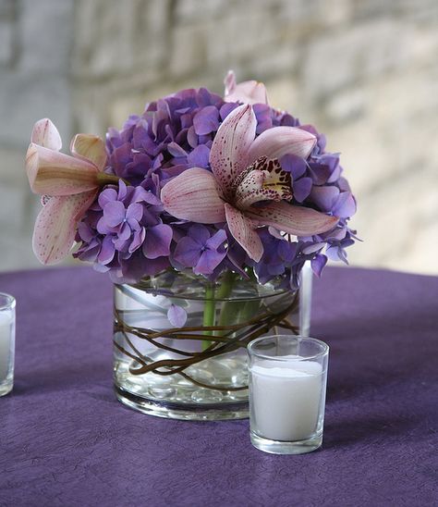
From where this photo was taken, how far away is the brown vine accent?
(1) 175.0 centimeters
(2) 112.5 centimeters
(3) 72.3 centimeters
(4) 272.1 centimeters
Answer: 2
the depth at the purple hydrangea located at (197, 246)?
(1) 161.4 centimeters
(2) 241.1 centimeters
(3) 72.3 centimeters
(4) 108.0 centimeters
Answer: 4
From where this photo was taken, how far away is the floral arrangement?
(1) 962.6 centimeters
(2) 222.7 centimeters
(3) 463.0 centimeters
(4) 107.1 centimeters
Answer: 4
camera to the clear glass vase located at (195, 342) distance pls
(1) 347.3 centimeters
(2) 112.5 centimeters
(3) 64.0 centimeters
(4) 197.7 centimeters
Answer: 2
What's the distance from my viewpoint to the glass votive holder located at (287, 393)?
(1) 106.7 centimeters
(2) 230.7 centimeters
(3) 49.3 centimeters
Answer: 1
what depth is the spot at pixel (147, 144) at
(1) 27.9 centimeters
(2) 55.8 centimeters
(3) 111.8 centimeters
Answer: 3
